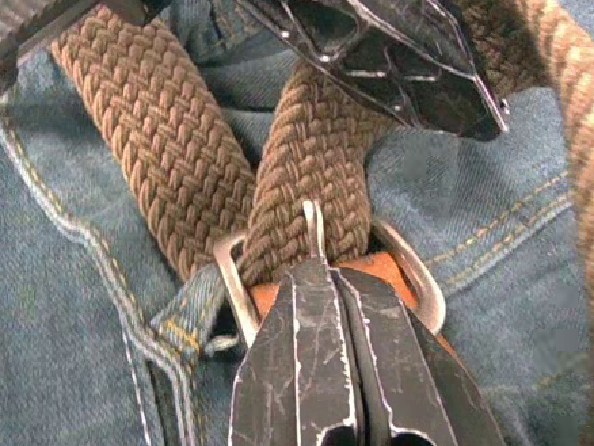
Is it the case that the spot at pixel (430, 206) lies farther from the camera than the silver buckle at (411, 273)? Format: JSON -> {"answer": true}
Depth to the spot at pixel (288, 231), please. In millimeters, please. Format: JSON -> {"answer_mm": 112}
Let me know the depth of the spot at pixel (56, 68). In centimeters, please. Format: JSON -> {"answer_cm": 15}
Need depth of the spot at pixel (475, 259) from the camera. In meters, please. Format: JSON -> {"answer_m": 0.14}
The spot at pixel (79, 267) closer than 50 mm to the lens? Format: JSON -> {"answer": false}
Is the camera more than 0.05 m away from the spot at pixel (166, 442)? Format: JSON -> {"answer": true}
